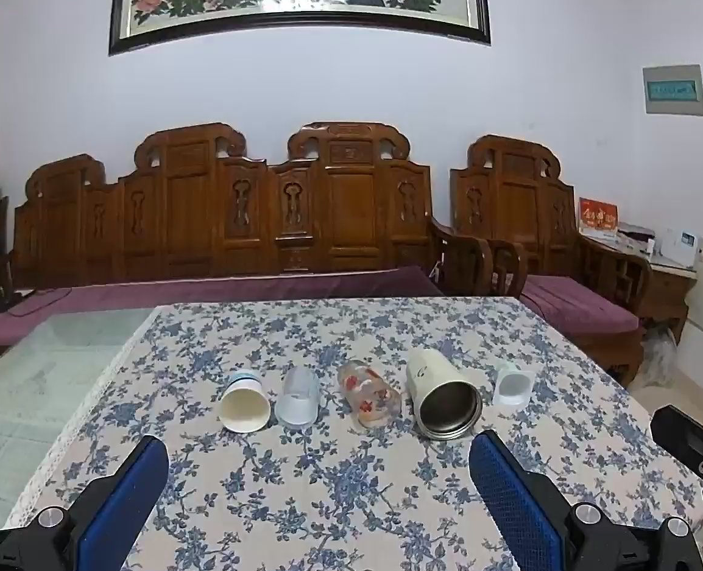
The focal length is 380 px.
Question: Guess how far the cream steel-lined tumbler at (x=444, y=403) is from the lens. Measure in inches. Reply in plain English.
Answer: It's 19.7 inches away.

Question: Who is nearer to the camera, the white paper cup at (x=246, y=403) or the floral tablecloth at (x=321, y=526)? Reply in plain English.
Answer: That's the floral tablecloth.

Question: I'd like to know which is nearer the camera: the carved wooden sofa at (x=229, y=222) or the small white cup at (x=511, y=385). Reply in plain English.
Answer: The closer one is the small white cup.

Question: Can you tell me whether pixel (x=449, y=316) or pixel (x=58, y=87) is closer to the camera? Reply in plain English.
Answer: Pretty sure it's pixel (x=449, y=316).

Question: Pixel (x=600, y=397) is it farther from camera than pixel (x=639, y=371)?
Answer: no

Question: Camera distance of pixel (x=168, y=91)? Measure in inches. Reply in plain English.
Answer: That's 55.0 inches.

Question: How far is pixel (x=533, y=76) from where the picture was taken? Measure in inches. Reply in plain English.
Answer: It's 60.9 inches away.

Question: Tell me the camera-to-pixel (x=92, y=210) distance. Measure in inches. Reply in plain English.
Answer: It's about 56.6 inches away.

